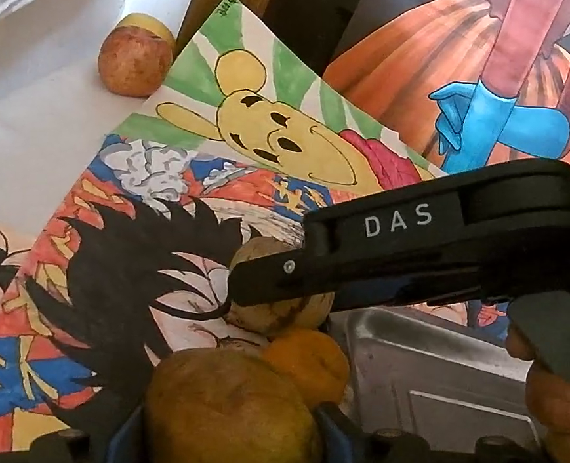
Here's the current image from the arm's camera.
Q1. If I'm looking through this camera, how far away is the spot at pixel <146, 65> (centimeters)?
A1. It's 38.0 centimeters away.

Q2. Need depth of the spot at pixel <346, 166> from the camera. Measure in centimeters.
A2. The camera is 46.5 centimeters from the spot at pixel <346, 166>.

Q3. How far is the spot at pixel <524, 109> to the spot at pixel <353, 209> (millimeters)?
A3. Straight line: 696 millimeters.

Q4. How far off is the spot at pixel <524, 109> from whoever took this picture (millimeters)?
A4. Close to 702 millimeters.

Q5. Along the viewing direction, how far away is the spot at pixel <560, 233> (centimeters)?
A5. The depth is 11.2 centimeters.

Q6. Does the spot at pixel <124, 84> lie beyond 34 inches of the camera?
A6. No.

